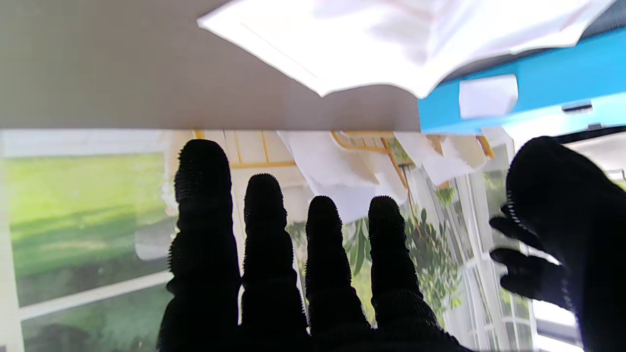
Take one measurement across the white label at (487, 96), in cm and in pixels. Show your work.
True size ≈ 4.4 cm
Edges: (486, 77), (490, 116)
Size in pixels = sqrt((490 - 486)^2 + (116 - 77)^2) = 39 px
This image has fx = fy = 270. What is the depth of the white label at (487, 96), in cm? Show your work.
Distance = focal length * true size / size in pixels = 270 * 4.4 / 39 = 30.5 cm
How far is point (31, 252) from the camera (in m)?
0.307
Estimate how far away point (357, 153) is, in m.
0.675
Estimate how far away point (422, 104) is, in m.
0.354
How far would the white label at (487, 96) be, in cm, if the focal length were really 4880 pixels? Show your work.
Distance = focal length * true size / size in pixels = 4880 * 4.4 / 39 = 550.6 cm
